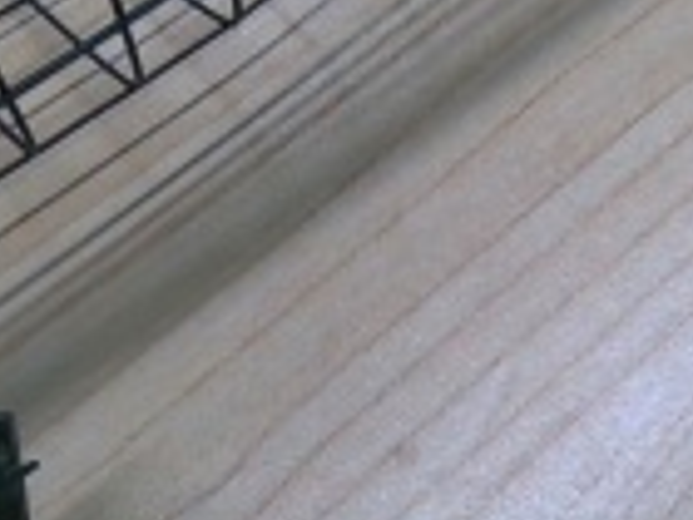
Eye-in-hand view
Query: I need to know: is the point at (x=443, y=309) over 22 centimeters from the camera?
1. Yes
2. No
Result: 2
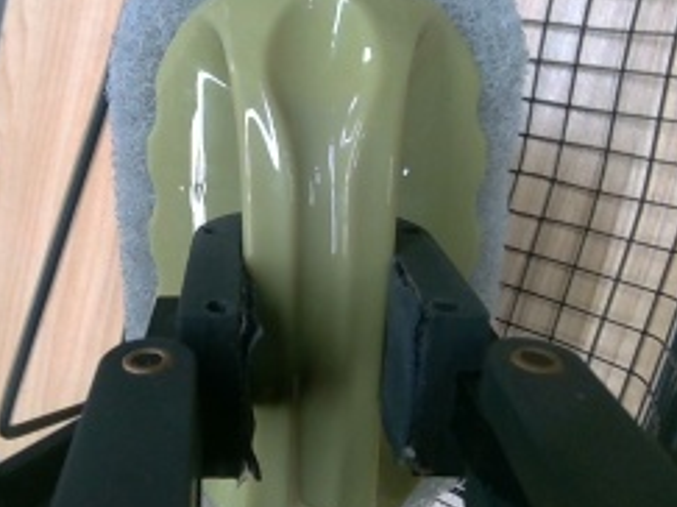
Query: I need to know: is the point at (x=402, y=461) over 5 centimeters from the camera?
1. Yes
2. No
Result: 1
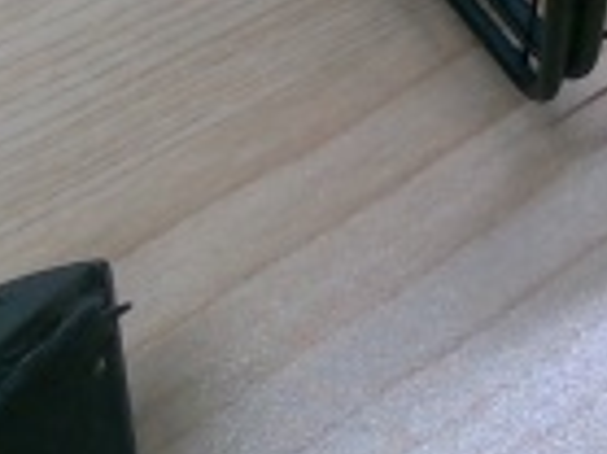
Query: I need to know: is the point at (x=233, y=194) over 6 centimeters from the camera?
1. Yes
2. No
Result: 1
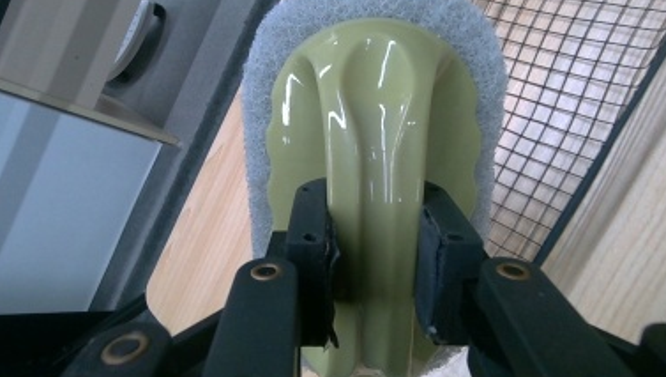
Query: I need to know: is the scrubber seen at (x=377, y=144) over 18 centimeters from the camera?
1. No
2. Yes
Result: 1
